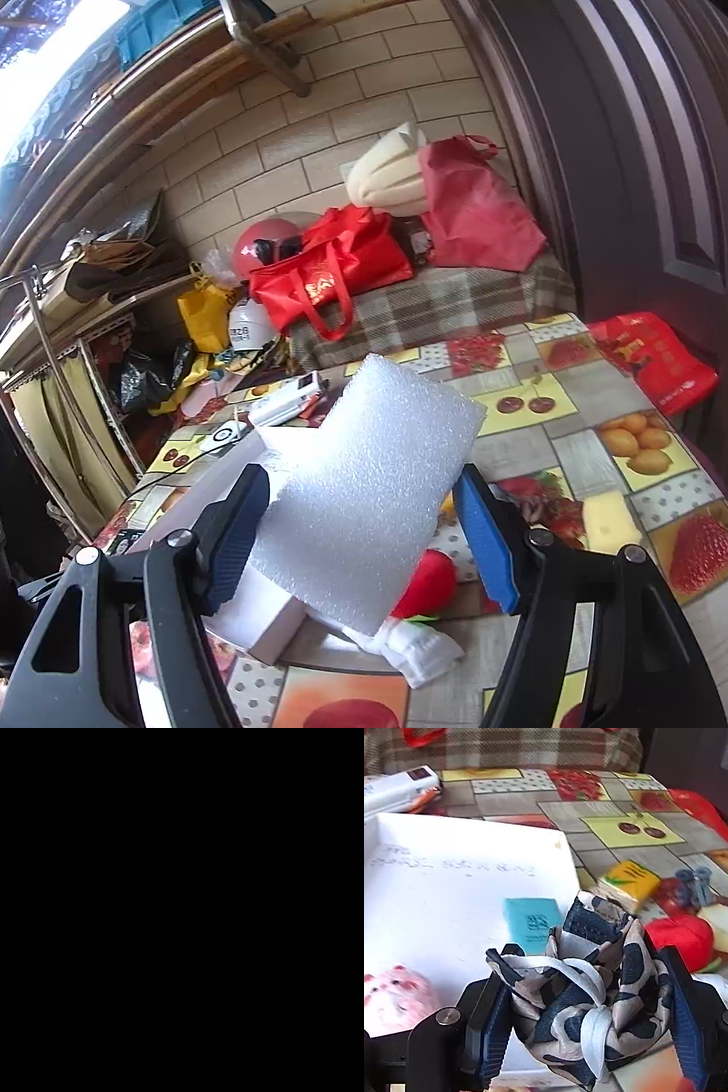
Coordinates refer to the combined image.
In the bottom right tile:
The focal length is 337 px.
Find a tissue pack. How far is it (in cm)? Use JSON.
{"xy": [628, 882], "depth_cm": 36.8}
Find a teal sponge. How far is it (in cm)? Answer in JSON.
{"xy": [534, 924], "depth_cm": 27.4}
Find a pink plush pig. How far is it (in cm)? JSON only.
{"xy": [396, 997], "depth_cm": 16.9}
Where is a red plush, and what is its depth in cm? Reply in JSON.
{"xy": [675, 934], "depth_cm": 27.0}
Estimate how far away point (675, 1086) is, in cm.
20.2
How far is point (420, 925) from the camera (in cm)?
27.6
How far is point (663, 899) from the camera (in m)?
0.404
